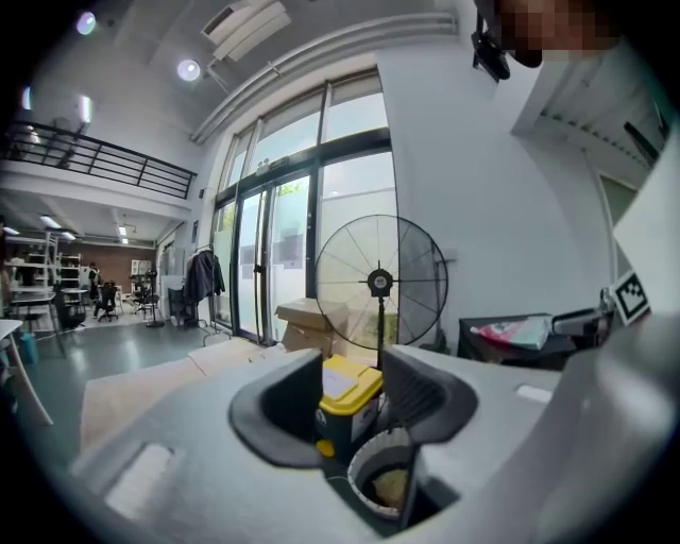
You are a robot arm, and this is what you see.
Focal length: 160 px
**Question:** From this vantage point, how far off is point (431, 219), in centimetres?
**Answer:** ~105.6 cm

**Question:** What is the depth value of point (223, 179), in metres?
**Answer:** ~2.646 m

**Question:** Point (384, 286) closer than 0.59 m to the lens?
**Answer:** No

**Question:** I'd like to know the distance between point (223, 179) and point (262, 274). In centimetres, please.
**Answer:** ~259.5 cm

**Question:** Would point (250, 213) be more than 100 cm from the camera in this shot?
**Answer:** Yes

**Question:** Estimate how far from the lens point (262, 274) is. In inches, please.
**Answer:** ~79.1 in

